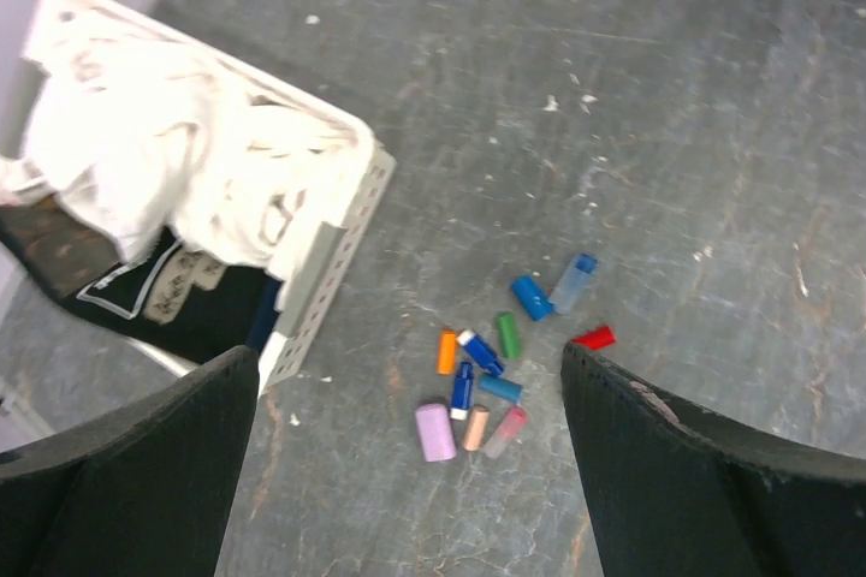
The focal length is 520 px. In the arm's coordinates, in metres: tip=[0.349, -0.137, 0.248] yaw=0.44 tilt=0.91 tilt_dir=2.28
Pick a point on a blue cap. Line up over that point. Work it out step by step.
Blue cap: at (532, 297)
Going straight down, the gripper lands at: (517, 308)
Gap right in the picture ≈ 0.011 m
Gap up in the picture ≈ 0.009 m
Picture right, in the arm's axes = (cos(yaw), sin(yaw)) = (cos(0.44), sin(0.44)) = (0.905, 0.426)
Picture up, in the arm's axes = (-sin(yaw), cos(yaw)) = (-0.426, 0.905)
Move = gap right · picture right + gap up · picture up = 0.011 · (0.905, 0.426) + 0.009 · (-0.426, 0.905) = (0.006, 0.013) m
Goal = tip + move = (0.349, -0.137) + (0.006, 0.013) = (0.355, -0.124) m
Length of the move = √(0.006² + 0.013²) = 0.014 m
Lined up before moving (within 0.02 m)? 0.014 < 0.02, so yes
